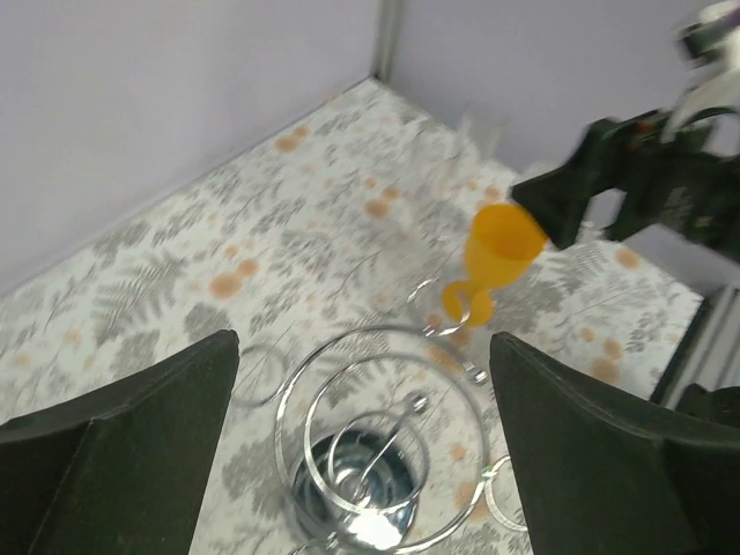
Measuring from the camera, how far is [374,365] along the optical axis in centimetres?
58.1

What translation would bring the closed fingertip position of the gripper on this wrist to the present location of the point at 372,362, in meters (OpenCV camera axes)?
(0.004, 0.083, 0.434)

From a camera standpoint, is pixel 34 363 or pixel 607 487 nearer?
pixel 607 487

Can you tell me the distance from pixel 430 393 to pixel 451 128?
51.1cm

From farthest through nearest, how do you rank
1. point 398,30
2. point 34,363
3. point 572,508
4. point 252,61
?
point 398,30 → point 252,61 → point 34,363 → point 572,508

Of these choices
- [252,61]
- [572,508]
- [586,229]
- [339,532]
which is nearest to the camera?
[572,508]

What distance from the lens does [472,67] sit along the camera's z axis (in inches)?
31.24

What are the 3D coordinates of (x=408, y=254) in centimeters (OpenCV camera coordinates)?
(5.4, -4.3, 67.9)

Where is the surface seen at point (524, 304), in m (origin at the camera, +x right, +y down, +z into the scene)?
(0.221, 0.031, 0.655)

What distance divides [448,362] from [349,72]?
1.938 ft

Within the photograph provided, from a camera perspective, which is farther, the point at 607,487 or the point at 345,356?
the point at 345,356

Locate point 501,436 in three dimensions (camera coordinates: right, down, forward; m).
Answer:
(0.158, 0.188, 0.552)

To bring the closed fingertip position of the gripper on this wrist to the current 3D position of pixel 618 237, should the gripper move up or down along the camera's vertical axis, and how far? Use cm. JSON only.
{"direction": "up", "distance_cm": 5.4}

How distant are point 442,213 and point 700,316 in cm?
42.8

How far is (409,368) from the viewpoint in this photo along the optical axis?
1.918 ft

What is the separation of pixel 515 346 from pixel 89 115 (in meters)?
0.59

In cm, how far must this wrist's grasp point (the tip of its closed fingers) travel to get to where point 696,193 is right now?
27.0

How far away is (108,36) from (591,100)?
2.159ft

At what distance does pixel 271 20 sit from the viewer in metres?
0.64

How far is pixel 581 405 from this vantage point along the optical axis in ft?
0.28

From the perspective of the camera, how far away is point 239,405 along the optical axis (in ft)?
1.76

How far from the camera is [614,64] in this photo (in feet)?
2.08

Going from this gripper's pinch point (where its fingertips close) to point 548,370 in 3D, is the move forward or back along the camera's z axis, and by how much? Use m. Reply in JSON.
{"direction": "back", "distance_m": 0.042}

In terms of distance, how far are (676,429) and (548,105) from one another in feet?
2.56

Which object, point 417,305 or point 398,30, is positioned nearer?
point 417,305

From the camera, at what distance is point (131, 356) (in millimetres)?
551

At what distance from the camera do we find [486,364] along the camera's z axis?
0.60 m
